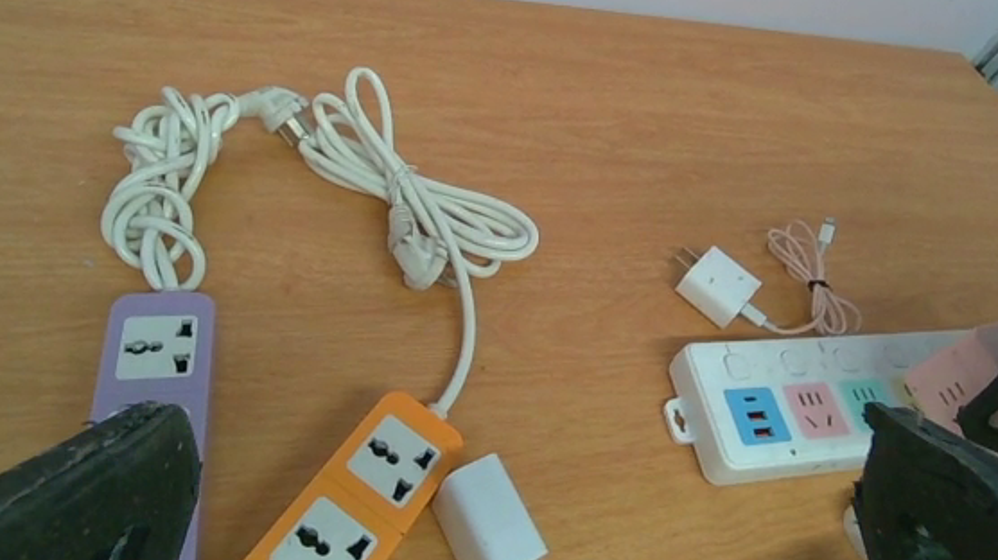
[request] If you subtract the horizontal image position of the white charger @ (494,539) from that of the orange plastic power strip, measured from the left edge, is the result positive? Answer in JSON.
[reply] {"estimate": "no"}
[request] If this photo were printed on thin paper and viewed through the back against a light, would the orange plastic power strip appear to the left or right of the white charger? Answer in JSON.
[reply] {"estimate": "right"}
